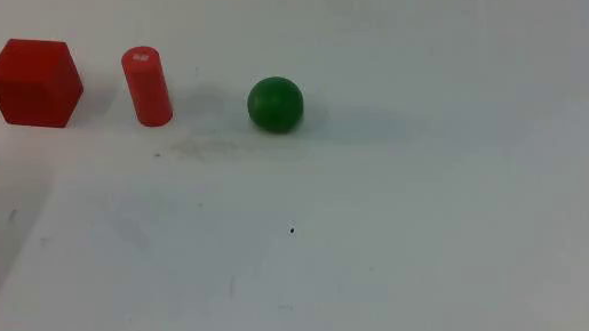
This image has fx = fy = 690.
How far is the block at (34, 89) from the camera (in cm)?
55.0
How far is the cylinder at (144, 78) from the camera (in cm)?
54.5
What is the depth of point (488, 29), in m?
0.644
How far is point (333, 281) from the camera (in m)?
0.465
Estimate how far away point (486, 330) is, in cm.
43.9
